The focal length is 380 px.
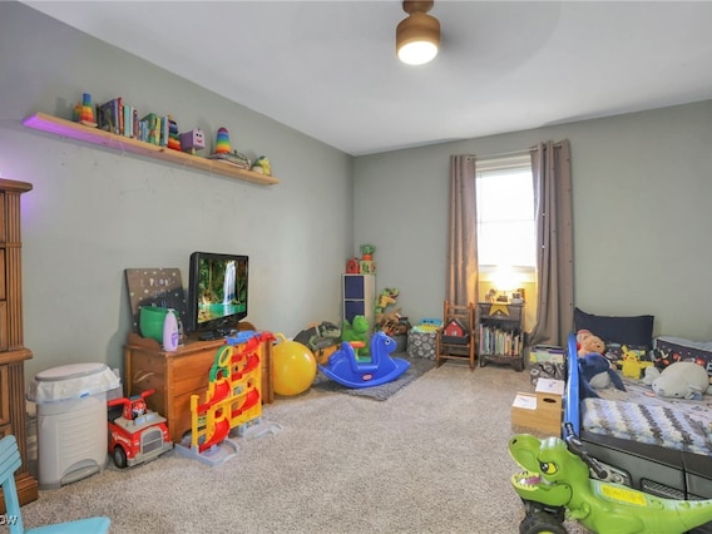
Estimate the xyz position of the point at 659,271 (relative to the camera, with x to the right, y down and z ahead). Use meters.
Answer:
(2.78, 0.04, 3.50)

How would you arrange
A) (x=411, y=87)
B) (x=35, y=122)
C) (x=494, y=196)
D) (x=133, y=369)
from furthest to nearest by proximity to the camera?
(x=494, y=196), (x=411, y=87), (x=133, y=369), (x=35, y=122)

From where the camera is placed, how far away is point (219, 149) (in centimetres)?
293

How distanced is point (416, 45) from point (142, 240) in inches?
83.4

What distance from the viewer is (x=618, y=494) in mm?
1359

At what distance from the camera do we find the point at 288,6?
6.69 ft

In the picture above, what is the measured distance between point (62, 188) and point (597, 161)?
440 centimetres

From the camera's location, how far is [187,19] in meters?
2.13

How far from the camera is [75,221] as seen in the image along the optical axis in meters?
2.19

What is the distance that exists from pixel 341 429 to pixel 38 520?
1.56 meters

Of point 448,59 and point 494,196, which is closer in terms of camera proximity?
point 448,59

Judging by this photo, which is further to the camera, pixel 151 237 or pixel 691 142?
pixel 691 142

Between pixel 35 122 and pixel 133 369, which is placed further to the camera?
pixel 133 369

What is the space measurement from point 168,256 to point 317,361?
176 centimetres

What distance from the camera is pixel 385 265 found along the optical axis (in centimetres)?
485

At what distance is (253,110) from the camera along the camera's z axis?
3421 millimetres

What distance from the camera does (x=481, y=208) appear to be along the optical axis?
4297mm

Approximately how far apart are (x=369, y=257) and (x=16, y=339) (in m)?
3.61

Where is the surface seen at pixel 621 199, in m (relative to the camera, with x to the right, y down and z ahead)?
(2.53, -0.64, 3.65)

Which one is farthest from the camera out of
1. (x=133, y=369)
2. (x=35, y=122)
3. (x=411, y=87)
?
(x=411, y=87)

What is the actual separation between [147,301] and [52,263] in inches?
23.2

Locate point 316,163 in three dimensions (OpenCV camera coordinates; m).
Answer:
(-0.46, -1.18, 4.30)

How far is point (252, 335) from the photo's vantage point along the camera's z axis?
109 inches
